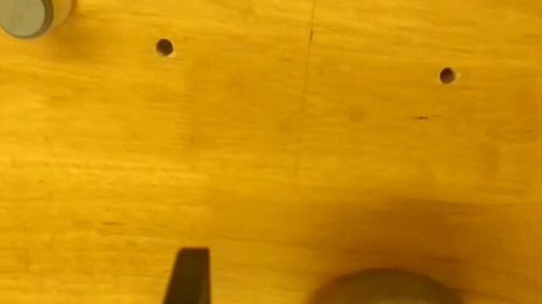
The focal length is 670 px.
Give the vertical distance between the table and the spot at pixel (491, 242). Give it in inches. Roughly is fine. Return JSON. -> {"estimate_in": 0}
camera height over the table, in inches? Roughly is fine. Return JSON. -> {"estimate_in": 15}
